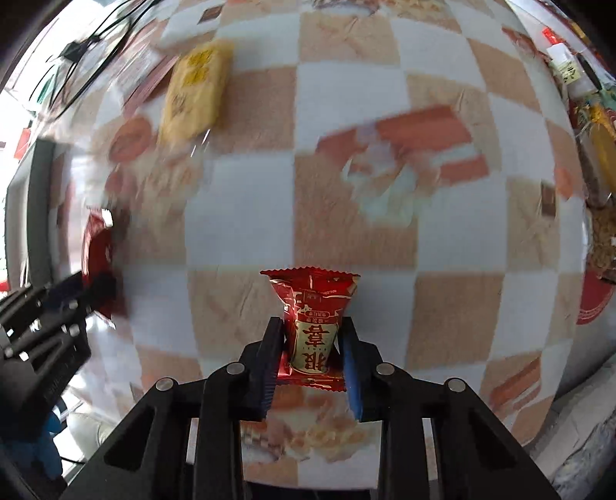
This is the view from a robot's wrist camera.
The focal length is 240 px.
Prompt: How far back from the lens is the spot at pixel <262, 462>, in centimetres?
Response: 14.1 cm

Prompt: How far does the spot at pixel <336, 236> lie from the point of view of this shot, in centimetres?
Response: 11.8 cm

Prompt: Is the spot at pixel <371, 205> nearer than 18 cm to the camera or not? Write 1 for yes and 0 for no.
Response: 1

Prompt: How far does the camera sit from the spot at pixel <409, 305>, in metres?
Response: 0.119 m

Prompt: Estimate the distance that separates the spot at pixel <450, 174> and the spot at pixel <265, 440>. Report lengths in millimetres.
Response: 213 mm

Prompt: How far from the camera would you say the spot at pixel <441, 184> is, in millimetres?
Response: 110 mm

